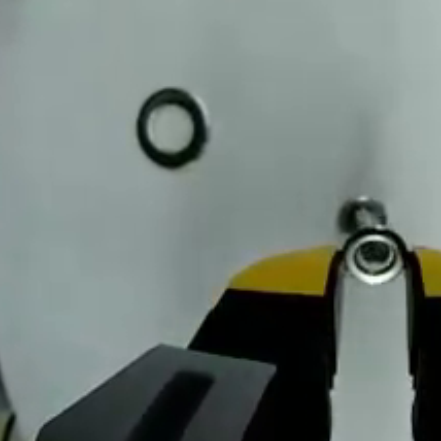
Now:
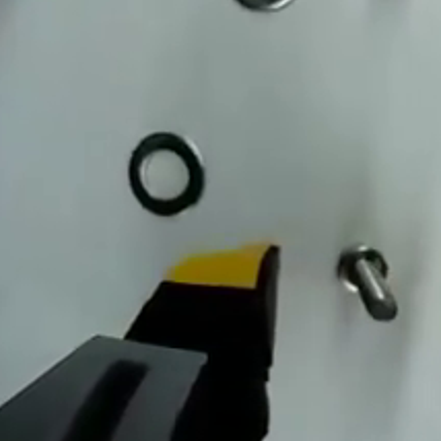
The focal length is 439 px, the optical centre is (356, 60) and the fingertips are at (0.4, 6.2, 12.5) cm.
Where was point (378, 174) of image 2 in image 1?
[377, 122]
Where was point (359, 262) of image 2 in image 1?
[359, 212]
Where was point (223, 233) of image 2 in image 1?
[229, 186]
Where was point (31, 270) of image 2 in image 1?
[48, 232]
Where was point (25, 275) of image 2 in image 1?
[43, 237]
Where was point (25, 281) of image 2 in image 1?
[43, 243]
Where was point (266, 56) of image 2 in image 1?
[265, 11]
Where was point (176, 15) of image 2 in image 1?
out of view
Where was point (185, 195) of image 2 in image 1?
[190, 148]
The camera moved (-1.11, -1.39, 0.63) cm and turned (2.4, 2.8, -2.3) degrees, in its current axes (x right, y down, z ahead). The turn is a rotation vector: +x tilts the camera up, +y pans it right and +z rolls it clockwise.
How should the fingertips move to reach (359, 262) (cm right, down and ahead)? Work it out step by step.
In image 1: (359, 212)
Lens distortion: too large to triangulate
Estimated depth ≈ 16.5 cm
Right of the camera ≈ 0.1 cm
Down from the camera ≈ 8.2 cm
Offset = (right, down, depth) − fingertips = (0.1, 8.2, 16.5) − (0.4, 6.2, 12.5) = (-0.3, 2.0, 4.0) cm
Would the fingertips close on that exact spot? no
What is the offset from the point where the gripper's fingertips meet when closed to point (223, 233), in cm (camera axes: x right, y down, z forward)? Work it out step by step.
In image 1: (229, 186)
Lens distortion: too large to triangulate
Estimated depth ≈ 16.8 cm
Right of the camera ≈ -5.6 cm
Down from the camera ≈ 7.3 cm
Offset = (right, down, depth) − fingertips = (-5.6, 7.3, 16.8) − (0.4, 6.2, 12.5) = (-6.0, 1.1, 4.3) cm
Would the fingertips close on that exact spot? no
